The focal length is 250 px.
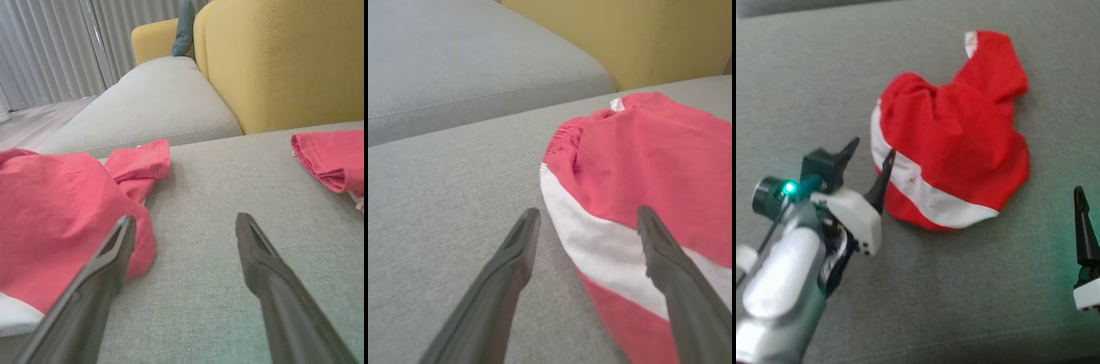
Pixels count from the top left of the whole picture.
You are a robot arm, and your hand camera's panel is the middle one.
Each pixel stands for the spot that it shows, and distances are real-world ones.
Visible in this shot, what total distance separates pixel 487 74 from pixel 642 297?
0.50m

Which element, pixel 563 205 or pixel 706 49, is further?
pixel 706 49

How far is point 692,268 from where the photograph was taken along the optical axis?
0.07 meters

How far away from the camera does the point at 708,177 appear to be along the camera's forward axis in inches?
4.28

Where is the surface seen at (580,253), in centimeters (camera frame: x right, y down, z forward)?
(1.6, 3.9, 13.0)

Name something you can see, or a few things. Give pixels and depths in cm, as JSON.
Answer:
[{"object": "garment", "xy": [682, 182], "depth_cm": 11.5}]

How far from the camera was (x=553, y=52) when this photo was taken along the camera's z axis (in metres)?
0.59

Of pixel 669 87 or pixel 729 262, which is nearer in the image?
pixel 729 262

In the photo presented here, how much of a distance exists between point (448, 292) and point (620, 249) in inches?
4.43

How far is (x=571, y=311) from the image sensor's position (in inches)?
5.79

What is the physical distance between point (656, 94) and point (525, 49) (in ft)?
1.32

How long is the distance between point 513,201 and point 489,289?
14.4 cm

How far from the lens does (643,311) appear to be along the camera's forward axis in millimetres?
114

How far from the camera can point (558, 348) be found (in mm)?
134

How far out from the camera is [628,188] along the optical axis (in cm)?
12.6

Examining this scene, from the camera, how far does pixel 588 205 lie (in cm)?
13.2

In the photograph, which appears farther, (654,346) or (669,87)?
(669,87)

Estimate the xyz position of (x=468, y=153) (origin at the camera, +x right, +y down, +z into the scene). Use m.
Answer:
(-0.084, -0.030, 0.275)
